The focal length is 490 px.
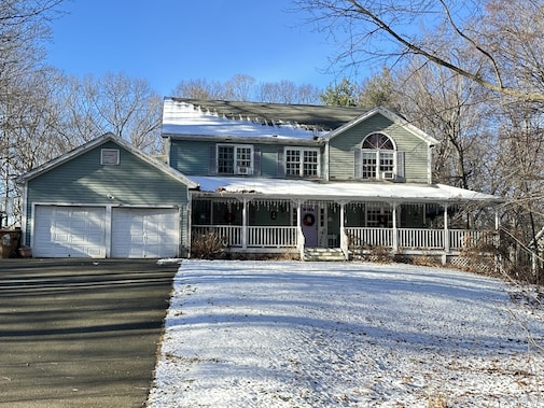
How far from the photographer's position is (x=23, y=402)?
18.4ft

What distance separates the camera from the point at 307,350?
7.73m

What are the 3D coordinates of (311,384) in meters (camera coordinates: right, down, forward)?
(0.53, 2.41, 6.41)

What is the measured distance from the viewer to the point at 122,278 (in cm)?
1306

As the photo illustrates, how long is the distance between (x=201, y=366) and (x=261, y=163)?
51.0ft

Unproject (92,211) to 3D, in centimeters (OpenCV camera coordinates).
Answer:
(-663, 29, 1821)

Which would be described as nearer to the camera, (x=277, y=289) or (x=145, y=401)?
(x=145, y=401)

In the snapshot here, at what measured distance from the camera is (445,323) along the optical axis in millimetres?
10408

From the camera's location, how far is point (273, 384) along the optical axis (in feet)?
20.3

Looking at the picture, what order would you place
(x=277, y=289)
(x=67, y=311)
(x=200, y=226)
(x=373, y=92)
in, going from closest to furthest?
(x=67, y=311) < (x=277, y=289) < (x=200, y=226) < (x=373, y=92)

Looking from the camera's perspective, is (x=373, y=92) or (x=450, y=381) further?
(x=373, y=92)

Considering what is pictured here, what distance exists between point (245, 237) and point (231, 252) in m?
0.81

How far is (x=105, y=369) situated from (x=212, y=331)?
2.05 meters

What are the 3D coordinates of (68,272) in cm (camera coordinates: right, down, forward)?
(-571, 194, 1380)

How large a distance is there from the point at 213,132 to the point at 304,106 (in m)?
7.31

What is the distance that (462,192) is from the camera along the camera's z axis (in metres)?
20.8

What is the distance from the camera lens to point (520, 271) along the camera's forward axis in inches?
590

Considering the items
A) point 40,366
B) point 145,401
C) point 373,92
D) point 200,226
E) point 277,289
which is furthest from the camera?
point 373,92

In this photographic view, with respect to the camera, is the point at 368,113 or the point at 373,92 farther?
the point at 373,92

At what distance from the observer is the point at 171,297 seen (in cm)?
1075

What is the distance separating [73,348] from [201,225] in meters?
11.9

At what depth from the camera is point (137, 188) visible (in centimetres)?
1846

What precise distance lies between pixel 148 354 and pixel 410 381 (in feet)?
13.0
